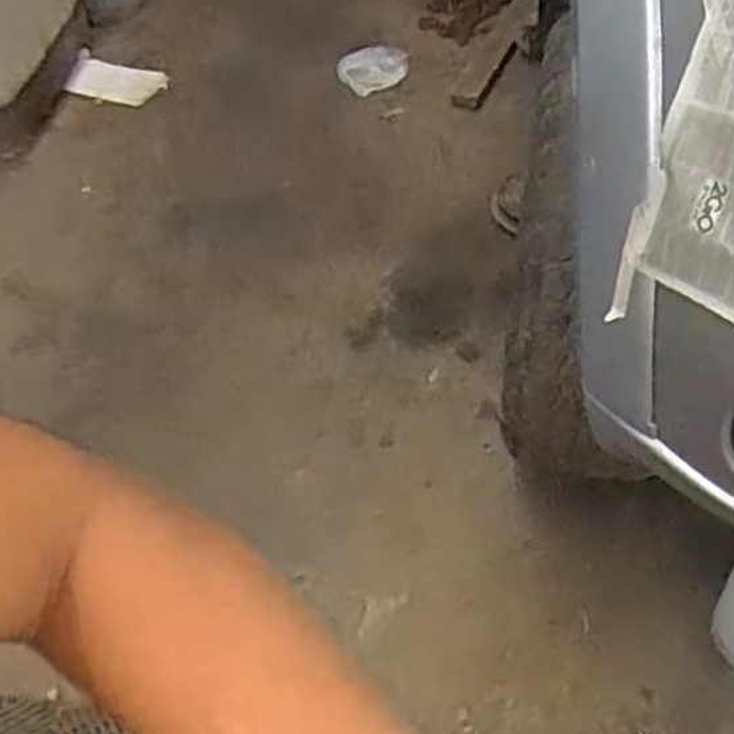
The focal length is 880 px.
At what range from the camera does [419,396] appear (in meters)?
1.79

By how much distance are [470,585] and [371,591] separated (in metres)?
0.17

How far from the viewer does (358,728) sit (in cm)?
29.9

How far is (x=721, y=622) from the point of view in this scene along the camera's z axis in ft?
4.25

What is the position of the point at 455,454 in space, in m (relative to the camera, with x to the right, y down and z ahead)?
(0.179, 0.166, 1.680)

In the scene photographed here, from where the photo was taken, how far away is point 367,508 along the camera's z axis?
64.16 inches

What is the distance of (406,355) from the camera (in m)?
1.87

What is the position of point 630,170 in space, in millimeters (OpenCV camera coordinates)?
(344, -254, 1082)

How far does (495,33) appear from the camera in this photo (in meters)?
2.51

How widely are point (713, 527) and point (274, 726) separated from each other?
1.36m

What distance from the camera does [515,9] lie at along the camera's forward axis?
2469mm

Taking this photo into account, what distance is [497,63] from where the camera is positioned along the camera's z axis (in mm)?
2443

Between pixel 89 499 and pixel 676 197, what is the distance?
2.069 feet

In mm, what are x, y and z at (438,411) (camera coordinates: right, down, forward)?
(154, 89, 1773)

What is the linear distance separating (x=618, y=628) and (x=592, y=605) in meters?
0.06

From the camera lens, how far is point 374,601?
5.013ft

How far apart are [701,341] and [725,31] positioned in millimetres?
293
